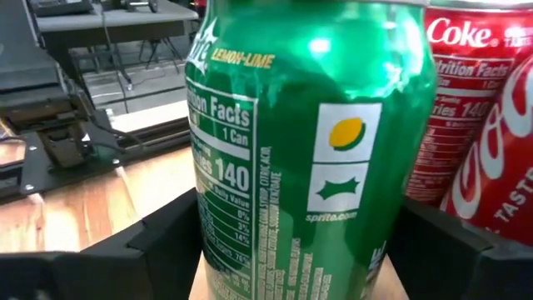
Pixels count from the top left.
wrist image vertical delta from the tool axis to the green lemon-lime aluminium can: 3.4 cm up
